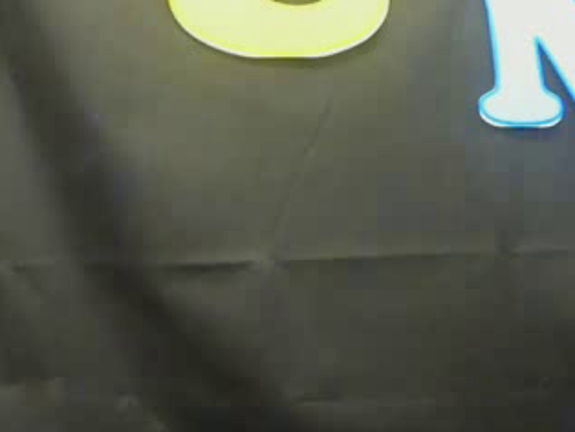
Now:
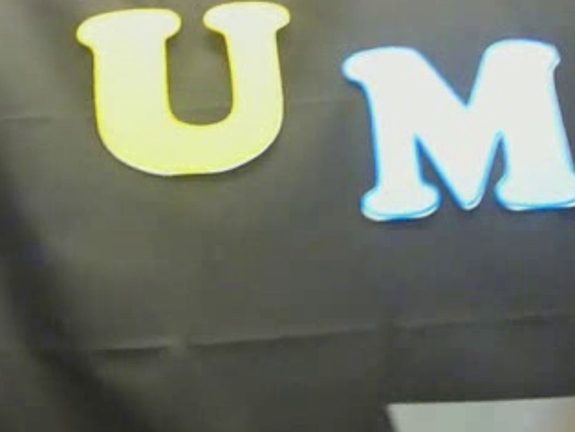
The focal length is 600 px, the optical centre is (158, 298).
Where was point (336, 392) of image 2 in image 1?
[444, 324]
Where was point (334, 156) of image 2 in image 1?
[445, 53]
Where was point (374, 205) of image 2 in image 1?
[492, 109]
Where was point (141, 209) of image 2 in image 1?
[220, 99]
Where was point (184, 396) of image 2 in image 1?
[269, 325]
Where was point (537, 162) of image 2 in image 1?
out of view
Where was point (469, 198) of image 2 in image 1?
out of view
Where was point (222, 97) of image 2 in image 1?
out of view
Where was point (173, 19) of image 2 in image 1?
out of view
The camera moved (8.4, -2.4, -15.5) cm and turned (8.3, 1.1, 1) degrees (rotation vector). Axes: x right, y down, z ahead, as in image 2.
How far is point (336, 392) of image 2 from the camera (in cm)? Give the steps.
In image 1: (444, 324)
Lens distortion: too large to triangulate
Estimated depth ≈ 83.2 cm
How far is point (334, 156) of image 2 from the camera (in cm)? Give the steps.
In image 1: (445, 53)
Lens distortion: too large to triangulate
Estimated depth ≈ 82.8 cm
